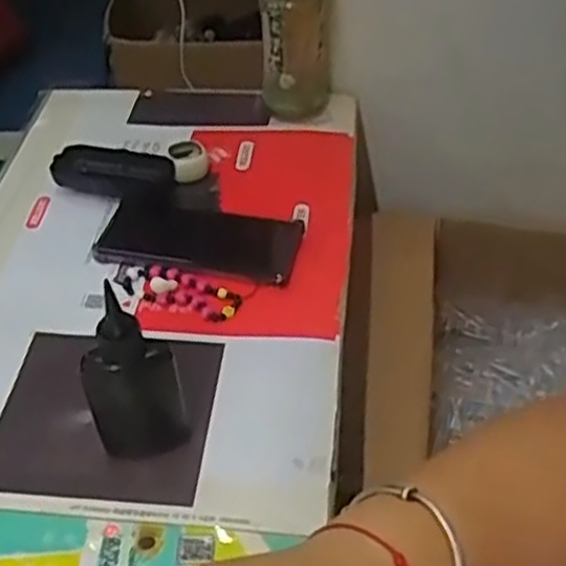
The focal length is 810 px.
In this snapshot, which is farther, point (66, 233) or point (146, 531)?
point (66, 233)

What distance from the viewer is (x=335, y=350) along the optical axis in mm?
587

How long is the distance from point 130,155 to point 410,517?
495mm

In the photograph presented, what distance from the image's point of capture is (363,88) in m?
0.78

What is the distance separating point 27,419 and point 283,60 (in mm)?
413

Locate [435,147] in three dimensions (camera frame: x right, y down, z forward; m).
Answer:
(0.156, -0.139, 0.845)

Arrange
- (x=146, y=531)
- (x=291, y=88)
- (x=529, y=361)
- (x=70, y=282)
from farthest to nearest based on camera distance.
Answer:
(x=529, y=361)
(x=291, y=88)
(x=70, y=282)
(x=146, y=531)

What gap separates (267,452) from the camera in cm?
54.2

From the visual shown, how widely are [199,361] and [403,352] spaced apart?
1.046ft

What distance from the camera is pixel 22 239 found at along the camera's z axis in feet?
2.27

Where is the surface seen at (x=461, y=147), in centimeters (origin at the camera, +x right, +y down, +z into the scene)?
(18.4, -14.0, 85.1)

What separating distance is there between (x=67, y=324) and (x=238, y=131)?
28.4cm

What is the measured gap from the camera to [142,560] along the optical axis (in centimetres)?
47.7

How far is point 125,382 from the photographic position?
1.688ft

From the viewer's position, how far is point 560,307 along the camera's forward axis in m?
0.92

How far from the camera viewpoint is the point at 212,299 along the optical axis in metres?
0.63

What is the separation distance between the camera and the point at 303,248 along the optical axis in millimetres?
691

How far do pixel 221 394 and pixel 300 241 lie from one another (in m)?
0.18

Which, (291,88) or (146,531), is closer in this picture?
(146,531)

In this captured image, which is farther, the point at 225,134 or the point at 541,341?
the point at 541,341

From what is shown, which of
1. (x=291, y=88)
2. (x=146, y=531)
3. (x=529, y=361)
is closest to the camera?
(x=146, y=531)

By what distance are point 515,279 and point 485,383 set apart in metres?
0.12

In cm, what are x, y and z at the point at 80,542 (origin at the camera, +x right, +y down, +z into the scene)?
(-12.3, 15.7, 48.7)
